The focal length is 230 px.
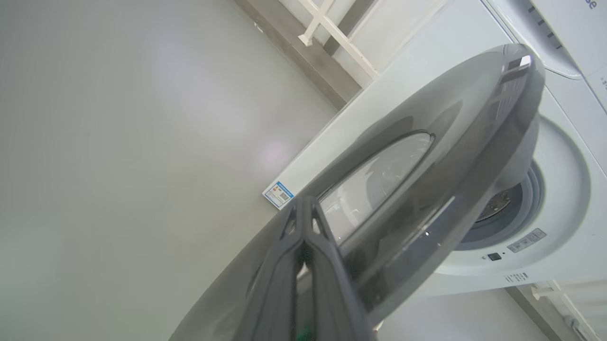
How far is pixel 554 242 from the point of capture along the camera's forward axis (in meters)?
0.43

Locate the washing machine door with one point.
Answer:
(450, 156)

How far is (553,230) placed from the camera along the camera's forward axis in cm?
42.1

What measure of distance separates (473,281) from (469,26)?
0.59 meters

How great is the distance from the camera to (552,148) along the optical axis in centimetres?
34.6

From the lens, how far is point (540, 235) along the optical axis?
0.44 metres

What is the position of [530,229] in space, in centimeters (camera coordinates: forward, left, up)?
(44.5, -45.8, -9.7)

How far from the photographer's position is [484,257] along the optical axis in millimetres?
544

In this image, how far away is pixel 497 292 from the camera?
59.01 inches

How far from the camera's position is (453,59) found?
1.085ft

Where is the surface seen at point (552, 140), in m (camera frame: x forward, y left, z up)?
(0.341, -0.389, 0.064)

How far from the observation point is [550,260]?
0.46m
